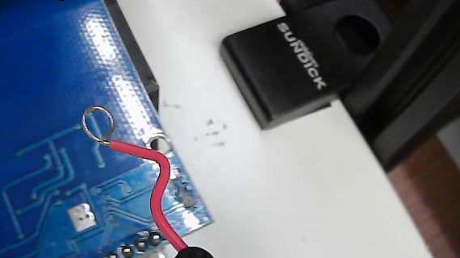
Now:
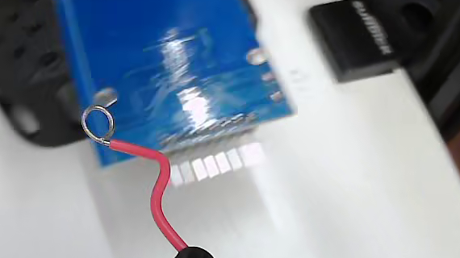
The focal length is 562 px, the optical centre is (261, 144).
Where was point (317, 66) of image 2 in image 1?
[237, 111]
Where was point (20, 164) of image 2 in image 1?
out of view
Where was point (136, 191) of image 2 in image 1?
out of view
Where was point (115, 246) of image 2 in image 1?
out of view
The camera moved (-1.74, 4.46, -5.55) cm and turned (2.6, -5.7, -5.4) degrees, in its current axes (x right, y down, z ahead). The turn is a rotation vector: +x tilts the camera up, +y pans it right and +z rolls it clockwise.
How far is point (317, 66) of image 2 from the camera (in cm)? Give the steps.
Same point in image 1: (237, 111)
Lens distortion: small
With the camera's turn undone = (237, 111) rotated by (-2.6, 5.7, 5.4) degrees = (295, 137)
Disparity in y = 137 − 66 = 71 px
Pixels from centre = 137 − 144 = -7 px
Depth = (focal length × move down − pixels from centre × move ahead) / disparity = (562 × 4.46 − (-7) × (-5.55)) / 71 = (2506.52 − 38.85) / 71 = 2467.67 / 71 = 34.8 cm
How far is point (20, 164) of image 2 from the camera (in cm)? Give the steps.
Same point in image 1: out of view, so can't triangulate
Estimated depth ≈ 29.0 cm
